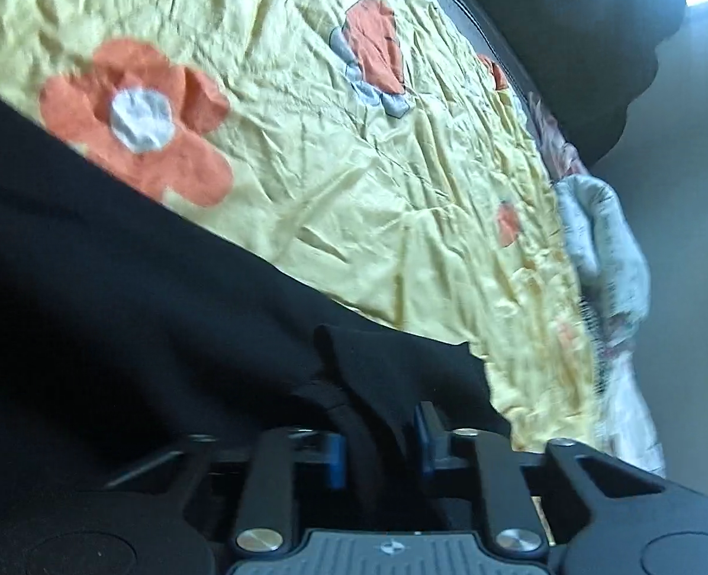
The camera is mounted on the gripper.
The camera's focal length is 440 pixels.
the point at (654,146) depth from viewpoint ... 172.0 centimeters.
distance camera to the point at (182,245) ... 15.3 centimeters.
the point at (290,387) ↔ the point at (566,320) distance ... 52.9 centimeters.
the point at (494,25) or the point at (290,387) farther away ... The point at (494,25).
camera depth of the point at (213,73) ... 20.0 centimeters.
